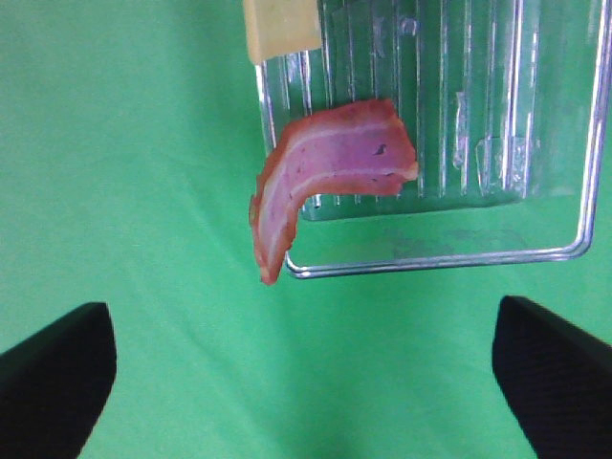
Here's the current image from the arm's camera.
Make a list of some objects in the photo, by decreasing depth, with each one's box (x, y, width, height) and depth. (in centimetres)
pink meat slice: [250, 99, 168, 186], 23.6 cm
clear plastic tray: [256, 0, 356, 277], 23.3 cm
beige block: [243, 0, 78, 64], 19.2 cm

